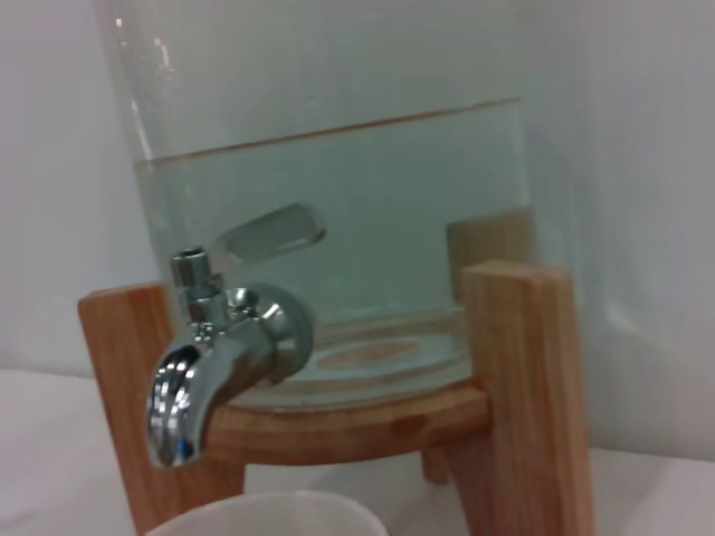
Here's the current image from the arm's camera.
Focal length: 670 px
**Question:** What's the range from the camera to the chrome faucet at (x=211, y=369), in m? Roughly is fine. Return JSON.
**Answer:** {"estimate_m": 0.19}

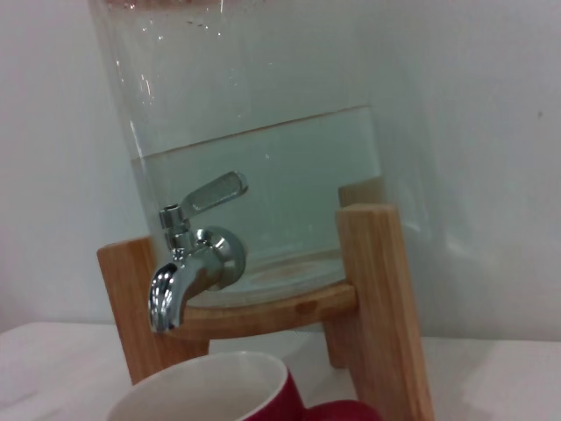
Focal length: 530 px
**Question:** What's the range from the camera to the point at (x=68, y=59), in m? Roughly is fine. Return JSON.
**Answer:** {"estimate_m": 0.59}

